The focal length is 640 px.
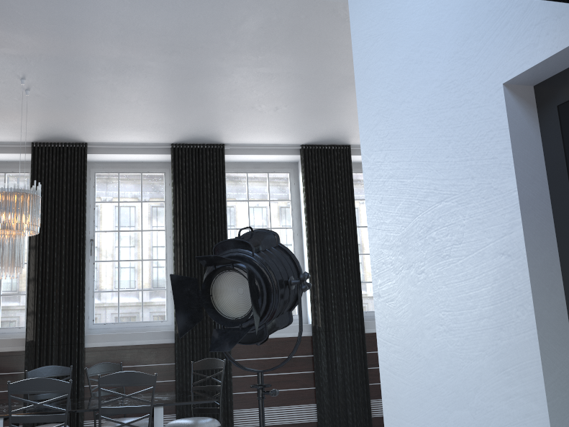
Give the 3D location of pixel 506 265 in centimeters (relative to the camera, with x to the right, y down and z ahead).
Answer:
(66, 15, 195)

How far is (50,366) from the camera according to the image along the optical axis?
19.2ft

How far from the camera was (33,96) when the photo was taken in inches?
219

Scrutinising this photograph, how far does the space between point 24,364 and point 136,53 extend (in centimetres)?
364

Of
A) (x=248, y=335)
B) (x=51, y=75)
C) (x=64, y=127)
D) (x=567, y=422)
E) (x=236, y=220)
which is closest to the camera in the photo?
(x=567, y=422)

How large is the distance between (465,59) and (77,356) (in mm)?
5649

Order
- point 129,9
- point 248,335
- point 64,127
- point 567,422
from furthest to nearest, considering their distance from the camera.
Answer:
point 64,127, point 129,9, point 248,335, point 567,422

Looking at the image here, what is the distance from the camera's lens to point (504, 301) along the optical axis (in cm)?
196

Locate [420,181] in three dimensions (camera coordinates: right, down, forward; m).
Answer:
(0.51, -0.12, 2.40)

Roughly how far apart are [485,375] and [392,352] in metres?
0.60

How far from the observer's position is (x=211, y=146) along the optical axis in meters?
7.34

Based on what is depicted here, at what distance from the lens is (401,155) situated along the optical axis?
8.31ft

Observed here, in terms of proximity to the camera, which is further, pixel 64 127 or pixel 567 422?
pixel 64 127

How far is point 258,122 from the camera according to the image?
668cm

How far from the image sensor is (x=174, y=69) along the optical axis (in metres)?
5.16

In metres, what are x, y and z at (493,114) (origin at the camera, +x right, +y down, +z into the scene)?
(0.65, -0.31, 2.00)

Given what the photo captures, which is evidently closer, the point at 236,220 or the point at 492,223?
the point at 492,223

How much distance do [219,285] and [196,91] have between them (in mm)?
3746

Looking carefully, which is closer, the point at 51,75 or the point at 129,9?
the point at 129,9

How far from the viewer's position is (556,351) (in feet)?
6.03

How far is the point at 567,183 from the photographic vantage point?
73.5 inches

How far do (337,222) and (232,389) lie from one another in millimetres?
2215

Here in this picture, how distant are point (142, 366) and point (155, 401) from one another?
6.65 ft
